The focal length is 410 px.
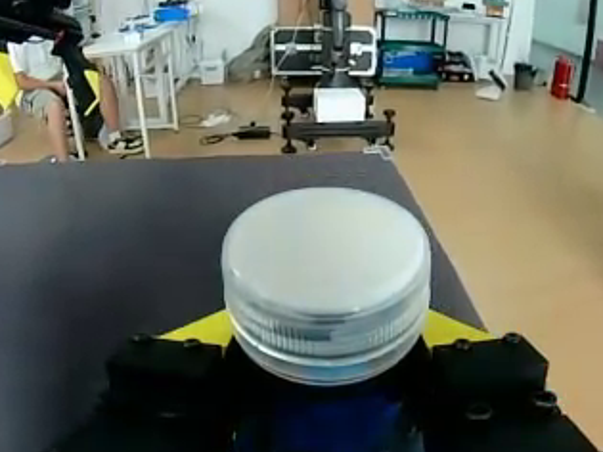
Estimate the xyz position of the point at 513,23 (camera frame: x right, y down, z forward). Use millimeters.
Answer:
(2459, -2303, 3810)

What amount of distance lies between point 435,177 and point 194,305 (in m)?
2.053

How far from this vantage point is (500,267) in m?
1.539

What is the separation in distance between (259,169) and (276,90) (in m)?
3.130

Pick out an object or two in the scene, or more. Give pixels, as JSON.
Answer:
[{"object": "cap", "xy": [326, 280]}]

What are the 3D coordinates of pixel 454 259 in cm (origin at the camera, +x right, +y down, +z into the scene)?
(63.3, 15.3, 161.3)

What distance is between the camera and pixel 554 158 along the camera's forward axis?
2.313m

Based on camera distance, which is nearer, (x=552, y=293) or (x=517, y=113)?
(x=552, y=293)

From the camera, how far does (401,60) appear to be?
11.886 ft

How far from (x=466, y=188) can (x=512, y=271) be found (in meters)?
0.682

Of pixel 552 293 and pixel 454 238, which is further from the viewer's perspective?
pixel 454 238

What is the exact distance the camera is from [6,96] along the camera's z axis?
0.738 feet

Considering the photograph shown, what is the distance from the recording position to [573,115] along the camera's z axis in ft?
9.764

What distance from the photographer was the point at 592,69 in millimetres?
3005

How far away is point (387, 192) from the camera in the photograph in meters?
0.491

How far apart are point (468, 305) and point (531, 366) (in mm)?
275

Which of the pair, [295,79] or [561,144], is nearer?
[561,144]

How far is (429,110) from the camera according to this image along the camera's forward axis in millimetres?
3090
